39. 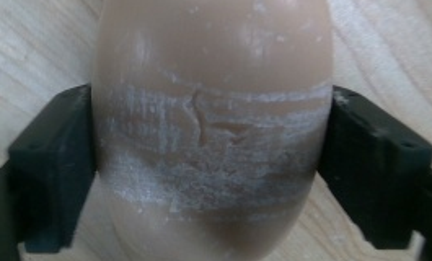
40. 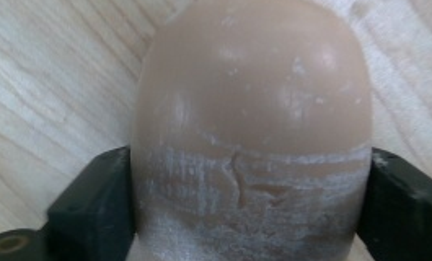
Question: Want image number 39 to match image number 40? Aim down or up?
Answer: up

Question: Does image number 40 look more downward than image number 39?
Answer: no

